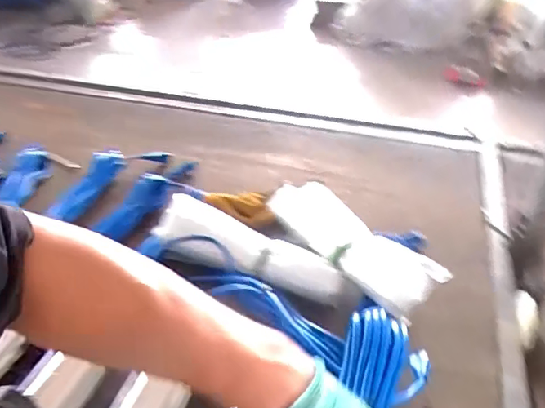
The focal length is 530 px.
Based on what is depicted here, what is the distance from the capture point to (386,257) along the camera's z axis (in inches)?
32.27

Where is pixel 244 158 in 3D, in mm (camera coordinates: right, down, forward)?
(-64, -104, 1207)

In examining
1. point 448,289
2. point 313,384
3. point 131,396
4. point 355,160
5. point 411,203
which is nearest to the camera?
point 313,384

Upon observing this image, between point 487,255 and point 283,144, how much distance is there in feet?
1.957

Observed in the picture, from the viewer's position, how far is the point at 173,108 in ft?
4.466

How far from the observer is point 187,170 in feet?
3.727

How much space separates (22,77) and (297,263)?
1123 mm

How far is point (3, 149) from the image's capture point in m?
1.152

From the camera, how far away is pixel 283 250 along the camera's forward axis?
86.9 cm

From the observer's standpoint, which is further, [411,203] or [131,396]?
[411,203]

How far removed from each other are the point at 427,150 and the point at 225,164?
0.496 metres

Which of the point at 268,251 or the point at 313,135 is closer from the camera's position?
the point at 268,251

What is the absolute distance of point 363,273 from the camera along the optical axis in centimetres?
83.8

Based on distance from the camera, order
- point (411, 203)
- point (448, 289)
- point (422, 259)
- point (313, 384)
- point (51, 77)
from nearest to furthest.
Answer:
point (313, 384) < point (422, 259) < point (448, 289) < point (411, 203) < point (51, 77)

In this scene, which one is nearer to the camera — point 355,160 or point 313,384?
point 313,384

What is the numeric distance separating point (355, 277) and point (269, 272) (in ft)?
0.461

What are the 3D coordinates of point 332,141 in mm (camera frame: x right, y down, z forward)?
(150, -157, 1321)

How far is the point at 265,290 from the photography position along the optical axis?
29.09 inches

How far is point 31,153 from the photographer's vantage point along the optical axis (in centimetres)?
114.7

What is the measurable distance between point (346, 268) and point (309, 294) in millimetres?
75

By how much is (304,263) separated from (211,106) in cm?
63.3

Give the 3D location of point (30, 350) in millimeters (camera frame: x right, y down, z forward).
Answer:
(-344, 209, 747)

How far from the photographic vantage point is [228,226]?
86.7cm
